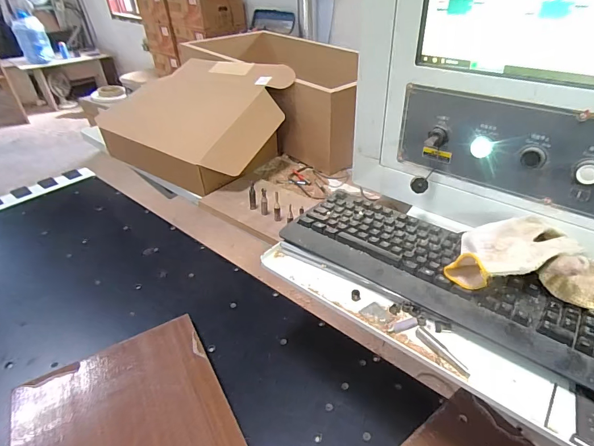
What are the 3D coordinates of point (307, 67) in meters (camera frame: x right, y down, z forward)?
(0.041, -0.556, 1.285)

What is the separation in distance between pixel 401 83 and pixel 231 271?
0.541 m

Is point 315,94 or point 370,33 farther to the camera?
point 315,94

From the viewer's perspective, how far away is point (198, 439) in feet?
1.735

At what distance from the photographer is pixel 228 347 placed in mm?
671

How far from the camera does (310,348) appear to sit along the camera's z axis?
666 mm

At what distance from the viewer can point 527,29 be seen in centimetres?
40.5

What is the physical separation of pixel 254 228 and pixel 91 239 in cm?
49.2

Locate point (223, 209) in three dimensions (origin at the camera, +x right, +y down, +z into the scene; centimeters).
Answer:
(-14.7, -2.8, 73.8)

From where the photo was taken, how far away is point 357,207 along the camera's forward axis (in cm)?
60.1

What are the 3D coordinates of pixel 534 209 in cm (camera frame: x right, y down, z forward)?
(33.1, -1.9, 47.2)

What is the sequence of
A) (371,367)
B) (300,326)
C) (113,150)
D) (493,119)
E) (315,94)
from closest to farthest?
(493,119) → (371,367) → (300,326) → (315,94) → (113,150)

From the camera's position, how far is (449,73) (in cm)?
48.3

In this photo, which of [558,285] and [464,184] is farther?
[464,184]

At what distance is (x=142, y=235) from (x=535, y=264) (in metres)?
0.876

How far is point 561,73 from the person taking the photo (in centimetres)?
40.0

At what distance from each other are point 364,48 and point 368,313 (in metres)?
0.387

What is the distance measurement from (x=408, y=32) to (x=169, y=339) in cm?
64.4

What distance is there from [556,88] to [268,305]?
0.607 metres

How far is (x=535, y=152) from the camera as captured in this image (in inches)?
17.38

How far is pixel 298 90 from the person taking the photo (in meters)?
0.826

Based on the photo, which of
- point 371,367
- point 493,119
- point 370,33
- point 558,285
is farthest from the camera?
point 371,367

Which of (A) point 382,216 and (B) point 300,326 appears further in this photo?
(B) point 300,326
